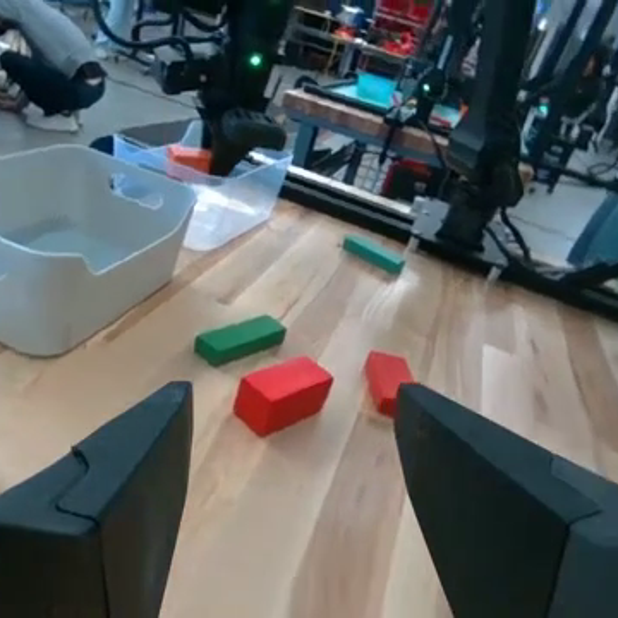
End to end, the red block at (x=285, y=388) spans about 7 cm.
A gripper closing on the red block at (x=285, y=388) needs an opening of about 4 cm.
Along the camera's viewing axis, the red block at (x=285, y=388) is 35 cm out.
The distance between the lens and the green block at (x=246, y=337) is 42 cm.
